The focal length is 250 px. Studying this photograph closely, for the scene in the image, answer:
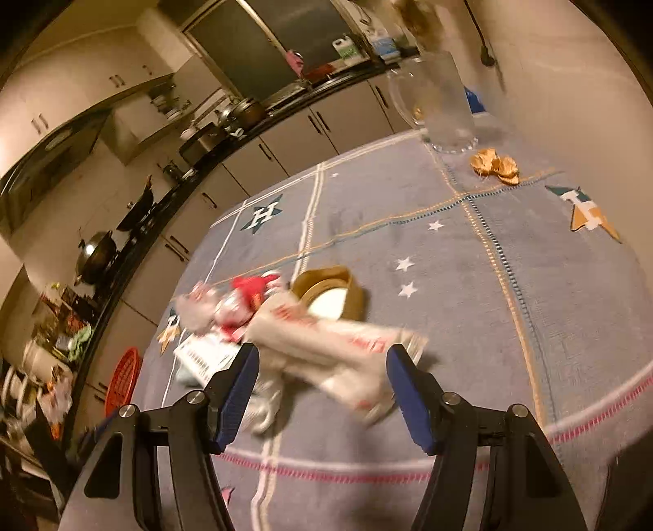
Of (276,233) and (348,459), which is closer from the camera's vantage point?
(348,459)

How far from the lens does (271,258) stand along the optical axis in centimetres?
34.7

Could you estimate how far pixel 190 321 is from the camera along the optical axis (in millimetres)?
259

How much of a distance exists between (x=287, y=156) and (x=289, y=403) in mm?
1526

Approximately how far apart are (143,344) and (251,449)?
37.80 inches

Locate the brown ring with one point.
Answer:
(331, 293)

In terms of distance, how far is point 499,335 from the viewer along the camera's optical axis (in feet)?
0.461

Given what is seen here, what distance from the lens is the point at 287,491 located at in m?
0.141

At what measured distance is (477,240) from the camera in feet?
0.638

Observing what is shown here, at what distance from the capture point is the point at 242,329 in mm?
237

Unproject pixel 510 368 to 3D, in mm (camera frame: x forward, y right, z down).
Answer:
(123, 124, 57)

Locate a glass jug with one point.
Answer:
(440, 106)

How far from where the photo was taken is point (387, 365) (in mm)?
115

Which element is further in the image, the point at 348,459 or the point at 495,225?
the point at 495,225

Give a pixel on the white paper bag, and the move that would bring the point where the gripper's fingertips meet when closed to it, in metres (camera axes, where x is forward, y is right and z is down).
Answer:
(339, 351), offset (0.018, 0.009, 0.005)

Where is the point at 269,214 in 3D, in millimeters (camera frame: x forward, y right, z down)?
(451, -97, -127)

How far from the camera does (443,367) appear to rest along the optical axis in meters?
0.152

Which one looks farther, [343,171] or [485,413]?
[343,171]

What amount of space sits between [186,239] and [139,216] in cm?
37.1

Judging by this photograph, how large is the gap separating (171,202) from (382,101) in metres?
1.298
